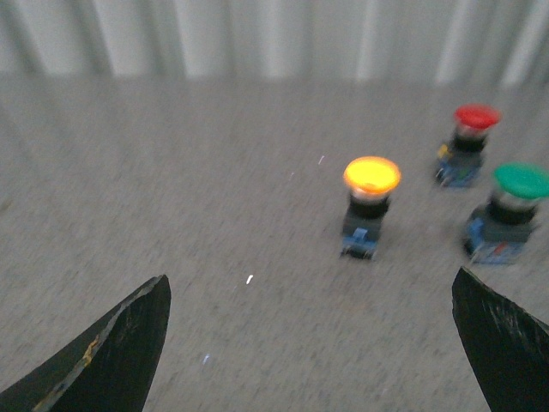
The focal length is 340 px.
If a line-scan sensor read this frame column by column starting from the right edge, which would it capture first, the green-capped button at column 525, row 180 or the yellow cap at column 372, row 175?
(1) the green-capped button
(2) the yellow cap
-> (1)
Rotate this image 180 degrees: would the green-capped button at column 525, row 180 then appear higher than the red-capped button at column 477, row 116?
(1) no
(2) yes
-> (2)
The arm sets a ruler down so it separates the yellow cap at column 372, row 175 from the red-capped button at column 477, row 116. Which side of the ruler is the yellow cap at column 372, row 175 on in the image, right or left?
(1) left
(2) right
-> (1)
